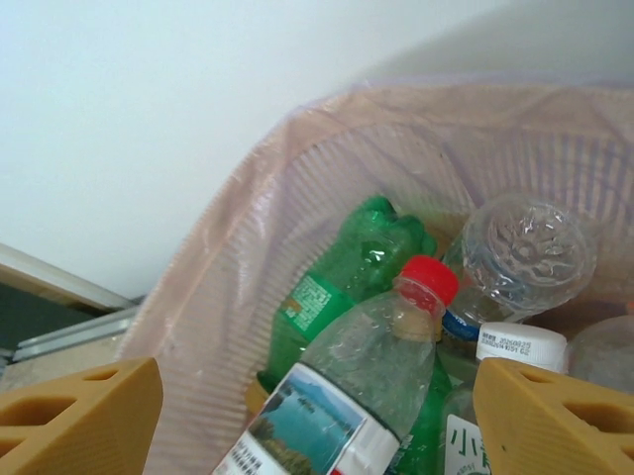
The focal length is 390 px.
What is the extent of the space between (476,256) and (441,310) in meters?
0.034

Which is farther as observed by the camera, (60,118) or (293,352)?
(60,118)

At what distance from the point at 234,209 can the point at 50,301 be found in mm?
772

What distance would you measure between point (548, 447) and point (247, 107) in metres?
0.405

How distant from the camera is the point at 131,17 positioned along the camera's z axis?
13.09 inches

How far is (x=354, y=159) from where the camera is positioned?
24.0 centimetres

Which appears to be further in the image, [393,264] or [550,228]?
[393,264]

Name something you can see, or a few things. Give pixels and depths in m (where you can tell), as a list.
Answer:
- clear red-capped bottle (382, 361)
- green bottle (360, 258): 0.241 m

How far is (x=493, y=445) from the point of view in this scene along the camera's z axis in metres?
0.085

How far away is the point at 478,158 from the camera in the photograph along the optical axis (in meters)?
0.202

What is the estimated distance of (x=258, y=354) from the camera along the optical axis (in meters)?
0.266

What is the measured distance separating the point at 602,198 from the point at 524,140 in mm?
44

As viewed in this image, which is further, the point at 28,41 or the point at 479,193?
the point at 28,41

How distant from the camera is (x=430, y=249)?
24.9cm

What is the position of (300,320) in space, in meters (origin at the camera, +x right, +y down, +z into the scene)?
(-0.008, 0.051, 0.235)

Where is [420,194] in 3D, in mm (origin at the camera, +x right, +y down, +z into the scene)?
(68, -26, 252)

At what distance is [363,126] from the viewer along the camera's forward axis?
0.719 feet

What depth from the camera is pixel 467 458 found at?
0.191m
